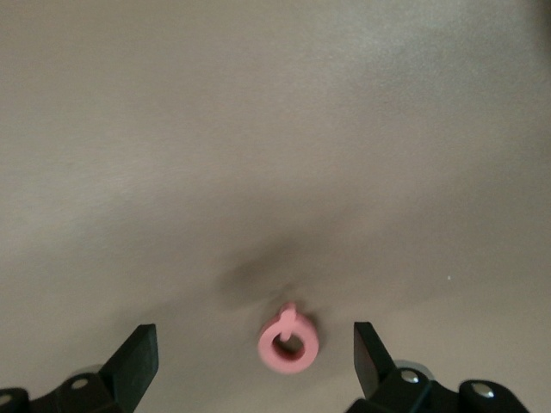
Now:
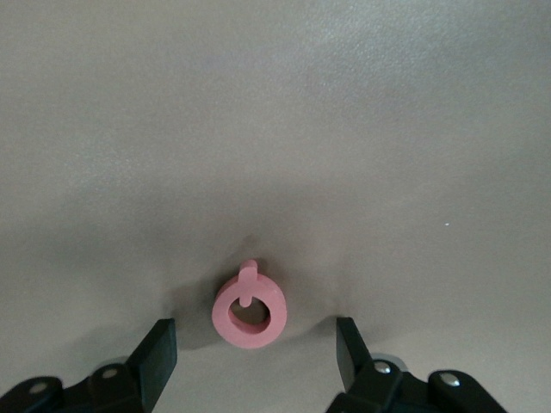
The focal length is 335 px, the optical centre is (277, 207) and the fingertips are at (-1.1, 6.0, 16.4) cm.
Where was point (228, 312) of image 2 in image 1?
[271, 345]
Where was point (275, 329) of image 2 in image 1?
[309, 358]
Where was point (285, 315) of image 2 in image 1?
[317, 347]
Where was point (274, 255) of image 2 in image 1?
[308, 298]
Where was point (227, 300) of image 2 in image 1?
[271, 335]
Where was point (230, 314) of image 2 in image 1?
[272, 346]
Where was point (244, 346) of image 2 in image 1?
[282, 371]
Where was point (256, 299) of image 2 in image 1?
[295, 334]
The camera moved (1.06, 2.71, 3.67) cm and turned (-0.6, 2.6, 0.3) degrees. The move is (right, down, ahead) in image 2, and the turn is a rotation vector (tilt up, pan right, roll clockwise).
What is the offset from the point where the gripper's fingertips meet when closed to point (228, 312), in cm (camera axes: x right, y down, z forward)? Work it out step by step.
Match in image 1: (271, 345)
Lens distortion: small
Without the rotation = (271, 345) rotated by (0.6, -2.6, -0.3) degrees = (257, 341)
Parallax in x = 257 − 228 = 29 px
Pixels from centre = 257 − 277 = -20 px
Depth = (focal length × move right − pixels from centre × move ahead) ÷ parallax = (335 × 1.06 − (-20) × 3.67) ÷ 29 = (355.1 − (-73.4)) ÷ 29 = 428.5 ÷ 29 = 14.8 cm
Right of the camera = (x − centre x) × depth ÷ focal length = (228 − 277) × 14.8 ÷ 335 = -2.2 cm
Down from the camera = (y − centre y) × depth ÷ focal length = (312 − 207) × 14.8 ÷ 335 = 4.6 cm
From the fingertips = (right, down, depth) − fingertips = (-2.2, 4.6, 14.8) − (-1.1, 6.0, 16.4) = (-1.1, -1.4, -1.6) cm
Between the fingers? maybe
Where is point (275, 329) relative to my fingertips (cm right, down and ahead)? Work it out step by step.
Match in image 1: (309, 358)
Lens distortion: small
Without the rotation = (309, 358) rotated by (0.6, -2.6, -0.3) degrees = (294, 353)
Parallax in y = 353 − 329 = 24 px
Pixels from centre = 353 − 207 = 146 px
Depth = (focal length × move down − pixels from centre × move ahead) ÷ parallax = (335 × 2.71 − 146 × 3.67) ÷ 24 = (907.85 − 535.82) ÷ 24 = 372.03 ÷ 24 = 15.5 cm
Right of the camera = (x − centre x) × depth ÷ focal length = (275 − 277) × 15.5 ÷ 335 = -0.1 cm
Down from the camera = (y − centre y) × depth ÷ focal length = (329 − 207) × 15.5 ÷ 335 = 5.6 cm
From the fingertips = (right, down, depth) − fingertips = (-0.1, 5.6, 15.5) − (-1.1, 6.0, 16.4) = (1.0, -0.4, -0.9) cm
Between the fingers? yes
